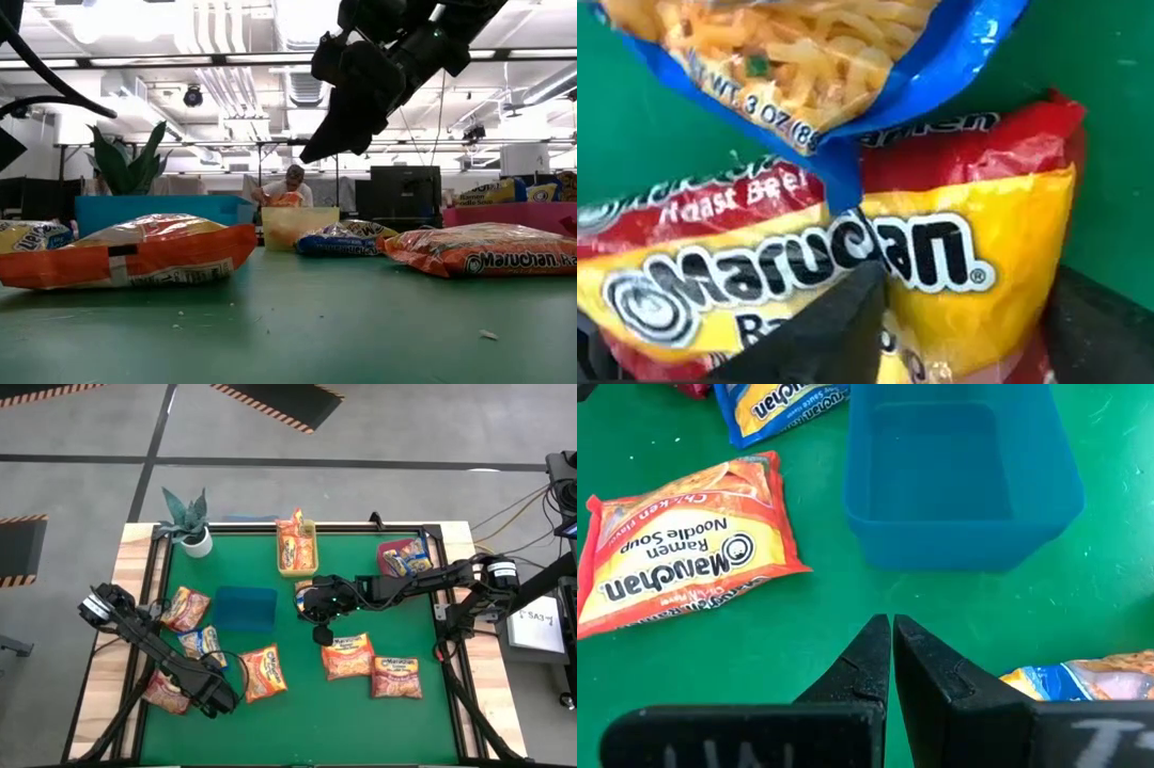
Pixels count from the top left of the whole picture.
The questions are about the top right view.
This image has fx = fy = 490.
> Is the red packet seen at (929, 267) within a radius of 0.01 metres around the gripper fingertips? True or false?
False.
